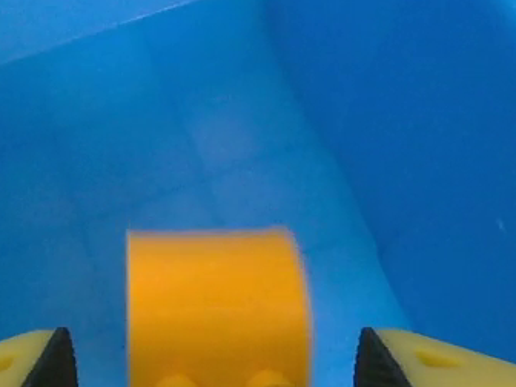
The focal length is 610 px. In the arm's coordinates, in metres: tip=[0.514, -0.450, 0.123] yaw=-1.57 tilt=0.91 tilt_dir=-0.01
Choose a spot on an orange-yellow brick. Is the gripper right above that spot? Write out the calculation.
Orange-yellow brick: pixel (217, 298)
Spot straight below the gripper: (215, 360)
Offset right in the picture ≈ 0.000 m
Offset up in the picture ≈ 0.007 m
Picture right, in the arm's axes = (cos(yaw), sin(yaw)) = (cos(-1.57), sin(-1.57)) = (0.001, -1.000)
Picture up, in the arm's axes = (-sin(yaw), cos(yaw)) = (1.000, 0.001)
Move = offset right × picture right + offset up × picture up = 0.000 × (0.001, -1.000) + 0.007 × (1.000, 0.001) = (0.007, 0.000) m
Goal = tip + move = (0.514, -0.450) + (0.007, 0.000) = (0.521, -0.450) m
Length of the move = √(0.007² + 0.000²) = 0.007 m
Lined up (within 0.02 m)? 0.007 < 0.02, so yes
